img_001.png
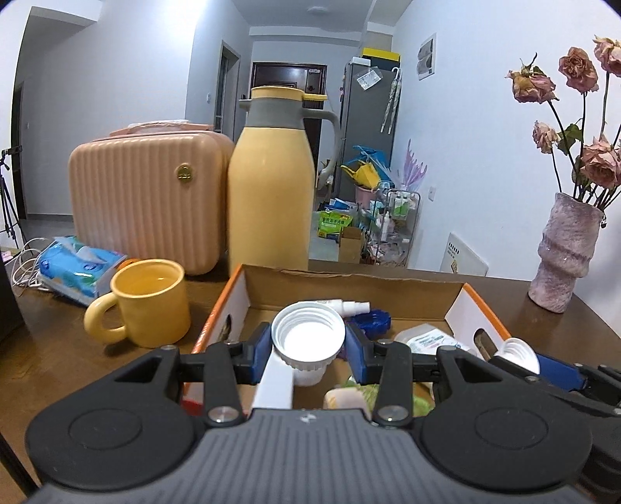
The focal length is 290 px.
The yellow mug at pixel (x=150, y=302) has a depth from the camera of 11.0 inches.
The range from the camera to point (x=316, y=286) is 15.3 inches.
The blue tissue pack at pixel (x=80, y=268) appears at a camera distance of 12.9 inches.
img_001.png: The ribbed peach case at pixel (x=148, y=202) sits 15.5 inches from the camera.
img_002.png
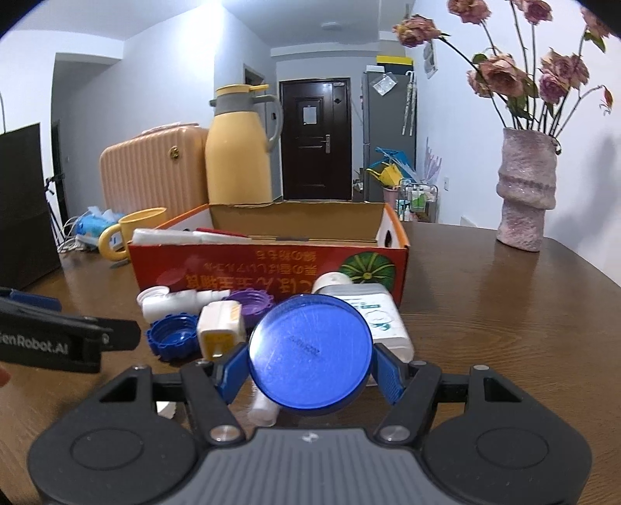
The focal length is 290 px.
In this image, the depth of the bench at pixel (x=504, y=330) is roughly 9.7 inches.
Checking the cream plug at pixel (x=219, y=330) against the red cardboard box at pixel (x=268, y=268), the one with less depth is the cream plug.
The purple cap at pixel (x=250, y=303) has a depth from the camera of 10.9 inches.
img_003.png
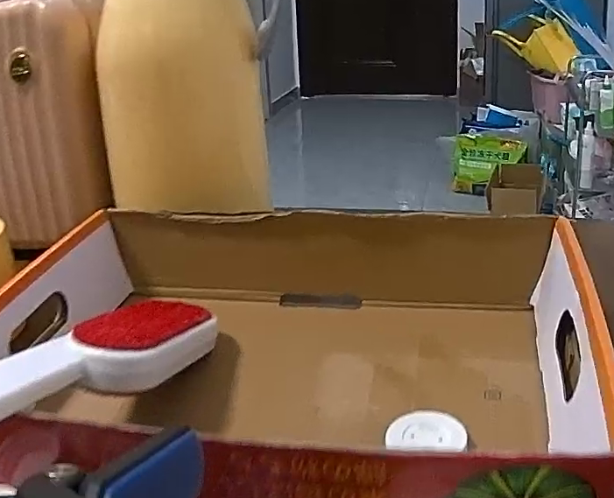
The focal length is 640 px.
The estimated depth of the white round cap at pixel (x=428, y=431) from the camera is 12.0 inches.
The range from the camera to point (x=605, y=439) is 8.6 inches.
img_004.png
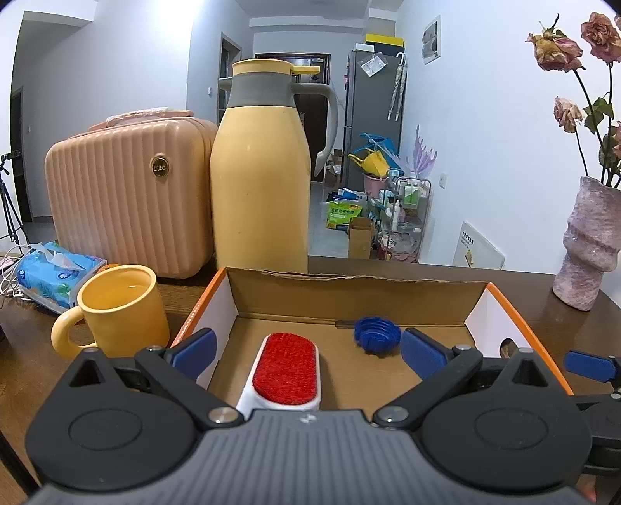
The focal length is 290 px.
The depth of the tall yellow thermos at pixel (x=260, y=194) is 13.5 inches.
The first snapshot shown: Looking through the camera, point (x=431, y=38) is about 59.7 inches away.
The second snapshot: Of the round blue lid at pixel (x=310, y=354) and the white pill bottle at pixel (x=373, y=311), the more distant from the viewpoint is the white pill bottle.
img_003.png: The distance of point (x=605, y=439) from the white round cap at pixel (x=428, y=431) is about 4.1 inches.
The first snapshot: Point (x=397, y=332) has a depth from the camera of 15.0 inches.
